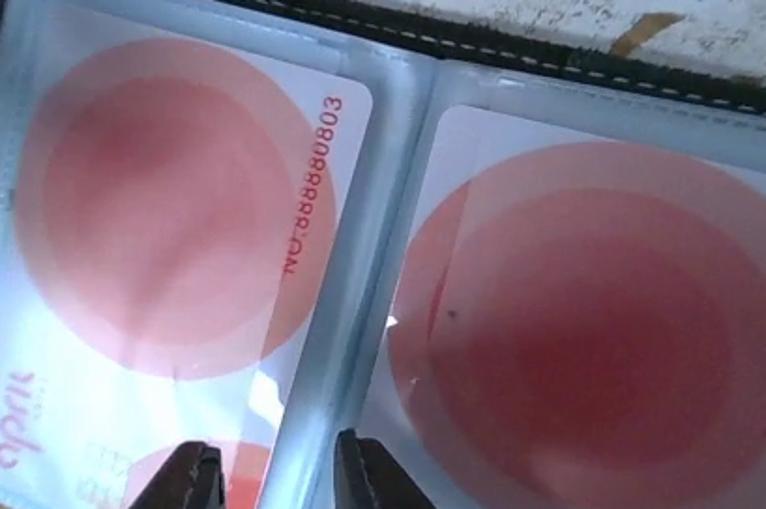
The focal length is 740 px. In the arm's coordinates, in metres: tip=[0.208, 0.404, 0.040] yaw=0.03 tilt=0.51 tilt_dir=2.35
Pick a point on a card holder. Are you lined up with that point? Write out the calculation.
Card holder: pixel (259, 212)
Where the gripper would land: (320, 435)
Error right in the image ~ -0.009 m
Error up in the image ~ 0.034 m
Image right, in the arm's axes = (cos(yaw), sin(yaw)) = (cos(0.03), sin(0.03)) = (1.000, 0.030)
Image up, in the arm's axes = (-sin(yaw), cos(yaw)) = (-0.030, 1.000)
Move = error right * image right + error up * image up = -0.009 * (1.000, 0.030) + 0.034 * (-0.030, 1.000) = (-0.010, 0.034) m
Target = tip + move = (0.208, 0.404) + (-0.010, 0.034) = (0.198, 0.438) m
Distance to move = sqrt((-0.010)**2 + 0.034**2) = 0.035 m
Lined up (within 0.02 m)? 0.035 >= 0.02, so no
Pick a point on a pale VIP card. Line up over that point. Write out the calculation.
Pale VIP card: pixel (184, 178)
Where the gripper would land: (320, 435)
Error right in the image ~ -0.021 m
Error up in the image ~ 0.040 m
Image right, in the arm's axes = (cos(yaw), sin(yaw)) = (cos(0.03), sin(0.03)) = (1.000, 0.030)
Image up, in the arm's axes = (-sin(yaw), cos(yaw)) = (-0.030, 1.000)
Move = error right * image right + error up * image up = -0.021 * (1.000, 0.030) + 0.040 * (-0.030, 1.000) = (-0.022, 0.039) m
Target = tip + move = (0.208, 0.404) + (-0.022, 0.039) = (0.186, 0.443) m
Distance to move = sqrt((-0.022)**2 + 0.039**2) = 0.045 m
Lined up before moving (within 0.02 m)? 0.045 >= 0.02, so no
